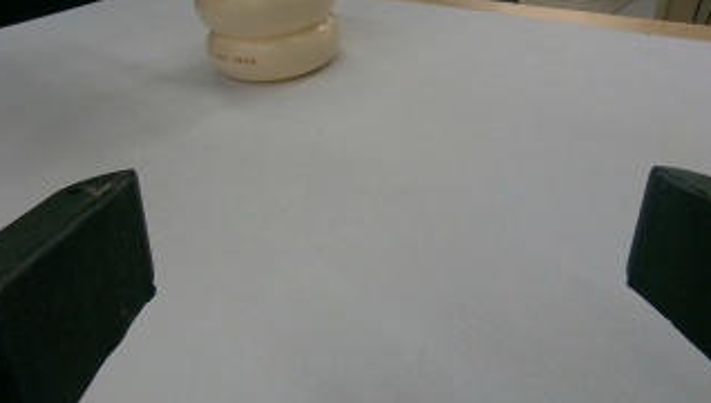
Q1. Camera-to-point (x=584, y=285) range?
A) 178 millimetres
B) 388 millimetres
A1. A)

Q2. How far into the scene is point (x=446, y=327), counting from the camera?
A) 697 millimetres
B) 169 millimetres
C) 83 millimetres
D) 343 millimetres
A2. B)

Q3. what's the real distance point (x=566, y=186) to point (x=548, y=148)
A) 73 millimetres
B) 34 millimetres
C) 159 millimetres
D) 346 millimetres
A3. B)

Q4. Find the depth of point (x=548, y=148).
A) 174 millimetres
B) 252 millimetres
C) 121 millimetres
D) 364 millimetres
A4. B)

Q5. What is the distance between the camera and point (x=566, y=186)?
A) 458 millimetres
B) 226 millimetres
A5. B)

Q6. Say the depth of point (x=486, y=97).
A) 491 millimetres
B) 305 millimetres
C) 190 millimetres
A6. B)

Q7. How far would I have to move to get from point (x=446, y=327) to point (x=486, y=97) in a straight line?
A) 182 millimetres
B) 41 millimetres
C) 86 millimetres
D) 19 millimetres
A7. A)

